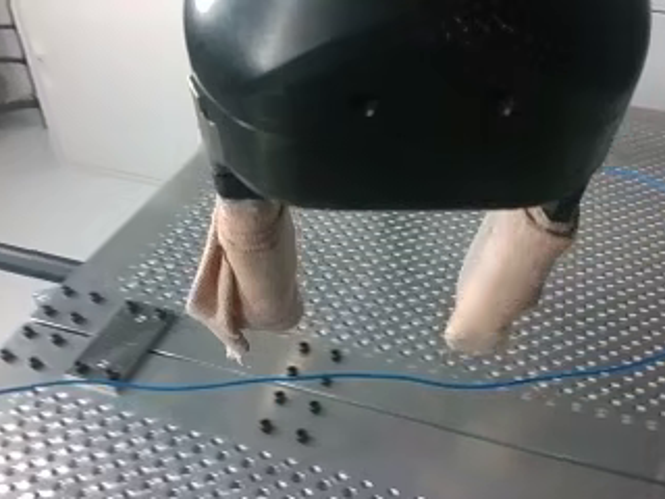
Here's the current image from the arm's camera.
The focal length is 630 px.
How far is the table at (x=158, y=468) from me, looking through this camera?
468 millimeters
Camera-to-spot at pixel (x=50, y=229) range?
1842 millimeters
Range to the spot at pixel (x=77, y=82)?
1886 millimeters
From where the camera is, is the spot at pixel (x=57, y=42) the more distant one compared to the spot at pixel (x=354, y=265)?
yes
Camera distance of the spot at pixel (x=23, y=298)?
1671 millimeters
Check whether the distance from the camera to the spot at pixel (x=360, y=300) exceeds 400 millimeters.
yes
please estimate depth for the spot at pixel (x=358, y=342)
576 millimeters
